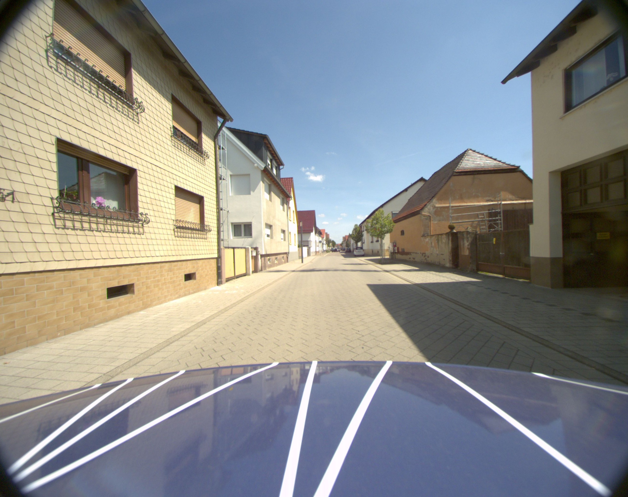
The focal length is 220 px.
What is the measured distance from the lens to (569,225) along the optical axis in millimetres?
6767

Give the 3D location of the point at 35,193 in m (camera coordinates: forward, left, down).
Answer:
(3.62, 4.59, -0.94)

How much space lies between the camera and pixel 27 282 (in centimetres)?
353

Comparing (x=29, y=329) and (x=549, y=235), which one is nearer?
(x=29, y=329)

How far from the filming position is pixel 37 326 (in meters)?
3.63

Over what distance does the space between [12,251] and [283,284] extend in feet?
26.2

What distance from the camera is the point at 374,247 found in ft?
122

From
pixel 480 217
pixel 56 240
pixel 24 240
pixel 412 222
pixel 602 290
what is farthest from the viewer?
pixel 412 222

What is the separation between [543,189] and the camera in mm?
7004

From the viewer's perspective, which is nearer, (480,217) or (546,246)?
(546,246)

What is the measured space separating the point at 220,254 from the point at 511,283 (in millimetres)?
11449

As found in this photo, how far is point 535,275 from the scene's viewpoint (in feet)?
24.4

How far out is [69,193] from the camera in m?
4.55

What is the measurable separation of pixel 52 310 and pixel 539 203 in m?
12.6

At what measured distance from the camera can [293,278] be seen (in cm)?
1229

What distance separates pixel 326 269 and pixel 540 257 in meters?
11.1

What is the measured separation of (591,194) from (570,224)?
1.16 m

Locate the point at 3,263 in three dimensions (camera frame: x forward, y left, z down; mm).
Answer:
(3265, 4614, 179)

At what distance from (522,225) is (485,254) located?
9.33m

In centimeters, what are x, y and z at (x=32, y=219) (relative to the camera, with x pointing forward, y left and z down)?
(359, 460, -52)

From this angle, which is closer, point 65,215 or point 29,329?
point 29,329

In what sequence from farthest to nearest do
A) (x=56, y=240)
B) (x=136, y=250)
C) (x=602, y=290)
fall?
(x=602, y=290) → (x=136, y=250) → (x=56, y=240)

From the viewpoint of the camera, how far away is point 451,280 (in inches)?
366
